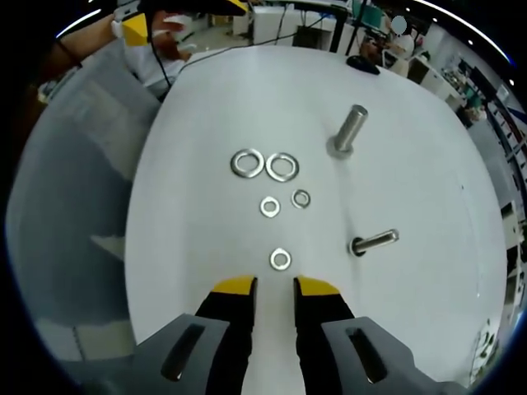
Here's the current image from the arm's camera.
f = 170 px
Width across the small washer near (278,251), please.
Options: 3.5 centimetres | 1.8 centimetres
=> 1.8 centimetres
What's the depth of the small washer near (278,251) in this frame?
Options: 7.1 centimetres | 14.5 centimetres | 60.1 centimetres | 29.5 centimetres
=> 14.5 centimetres
